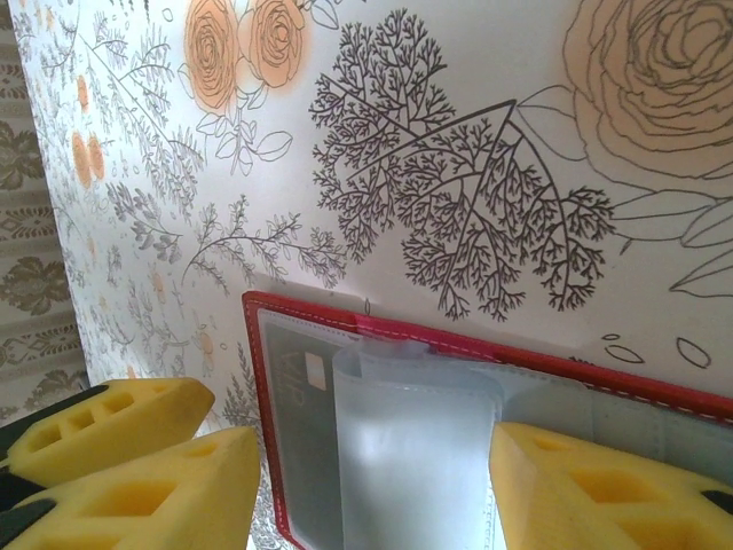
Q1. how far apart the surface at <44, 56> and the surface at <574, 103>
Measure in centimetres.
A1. 39.3cm

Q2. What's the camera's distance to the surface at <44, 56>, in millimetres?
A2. 325mm

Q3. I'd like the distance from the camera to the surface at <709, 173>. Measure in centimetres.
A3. 6.4cm

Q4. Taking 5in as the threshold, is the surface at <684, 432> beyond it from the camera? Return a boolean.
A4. False

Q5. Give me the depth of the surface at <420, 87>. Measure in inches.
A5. 3.8in

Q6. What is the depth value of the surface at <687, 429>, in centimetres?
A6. 7.3cm

